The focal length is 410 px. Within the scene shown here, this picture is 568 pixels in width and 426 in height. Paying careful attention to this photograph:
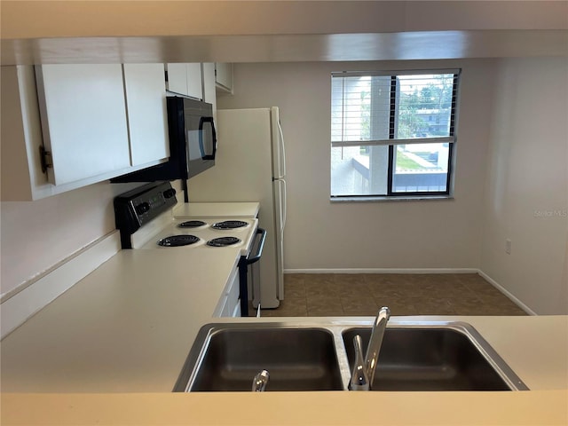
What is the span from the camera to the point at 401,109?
160 inches

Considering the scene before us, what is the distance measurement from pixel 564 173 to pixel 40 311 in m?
3.31

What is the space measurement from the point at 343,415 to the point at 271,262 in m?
2.92

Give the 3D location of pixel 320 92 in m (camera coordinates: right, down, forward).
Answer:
(0.36, -1.17, 3.99)

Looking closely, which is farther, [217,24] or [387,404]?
[387,404]

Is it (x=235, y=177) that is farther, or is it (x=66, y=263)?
(x=235, y=177)

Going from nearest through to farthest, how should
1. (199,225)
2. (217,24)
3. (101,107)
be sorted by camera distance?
(217,24) < (101,107) < (199,225)

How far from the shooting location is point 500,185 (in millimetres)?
3832

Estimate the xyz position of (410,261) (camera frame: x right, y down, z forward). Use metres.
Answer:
(1.33, 0.51, 4.32)

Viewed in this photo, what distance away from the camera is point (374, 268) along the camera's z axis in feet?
14.3

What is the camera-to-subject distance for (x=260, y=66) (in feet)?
13.0

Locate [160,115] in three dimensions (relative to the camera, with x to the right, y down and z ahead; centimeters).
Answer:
(-55, -43, 180)

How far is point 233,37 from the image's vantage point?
1.75 ft

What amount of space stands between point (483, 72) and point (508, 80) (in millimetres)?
292

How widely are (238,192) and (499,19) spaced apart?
3047mm

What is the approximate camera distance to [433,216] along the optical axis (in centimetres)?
421

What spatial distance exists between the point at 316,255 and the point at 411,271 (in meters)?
1.02

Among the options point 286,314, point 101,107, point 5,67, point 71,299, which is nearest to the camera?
point 5,67

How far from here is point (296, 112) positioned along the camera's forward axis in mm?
4031

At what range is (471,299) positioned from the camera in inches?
145

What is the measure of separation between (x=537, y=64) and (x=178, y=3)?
362cm

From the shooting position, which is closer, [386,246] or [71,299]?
[71,299]

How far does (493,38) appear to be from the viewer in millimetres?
574
